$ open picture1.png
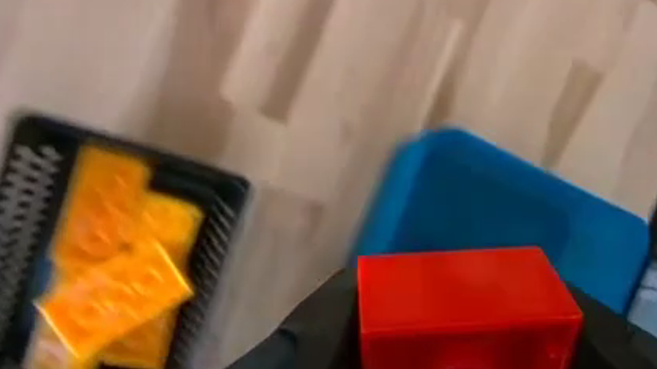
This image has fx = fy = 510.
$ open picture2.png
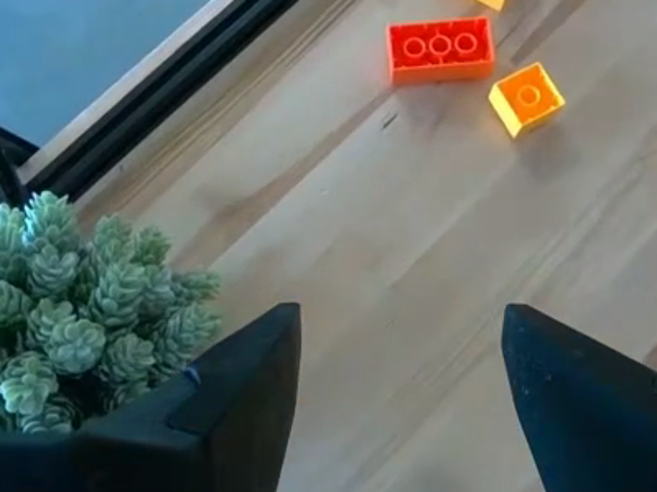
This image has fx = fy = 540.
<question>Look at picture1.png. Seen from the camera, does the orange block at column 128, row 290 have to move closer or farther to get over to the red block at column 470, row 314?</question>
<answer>Closer</answer>
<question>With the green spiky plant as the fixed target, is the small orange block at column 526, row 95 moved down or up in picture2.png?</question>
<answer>Down</answer>
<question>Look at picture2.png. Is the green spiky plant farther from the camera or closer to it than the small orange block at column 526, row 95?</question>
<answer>Closer</answer>
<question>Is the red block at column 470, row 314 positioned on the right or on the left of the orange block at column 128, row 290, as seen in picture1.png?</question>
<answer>Right</answer>
